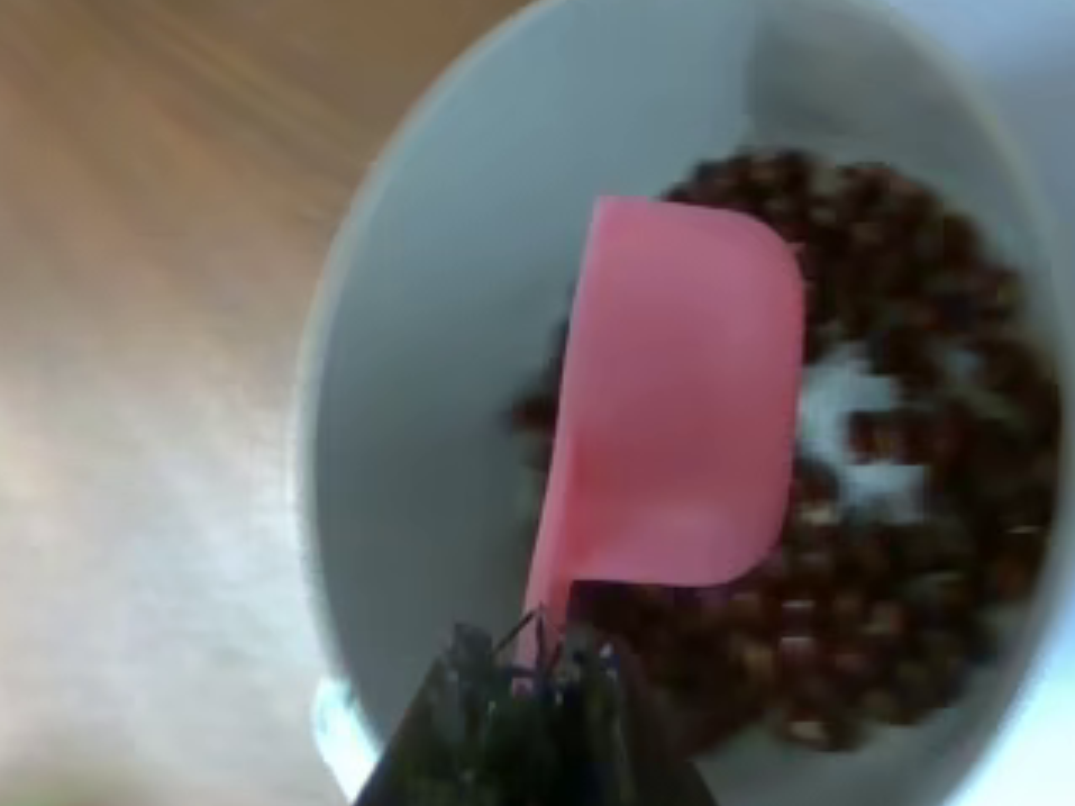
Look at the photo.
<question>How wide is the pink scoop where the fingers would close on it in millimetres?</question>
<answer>about 25 mm</answer>
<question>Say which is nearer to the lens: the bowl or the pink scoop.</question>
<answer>the pink scoop</answer>
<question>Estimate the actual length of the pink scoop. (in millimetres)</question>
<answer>about 40 mm</answer>
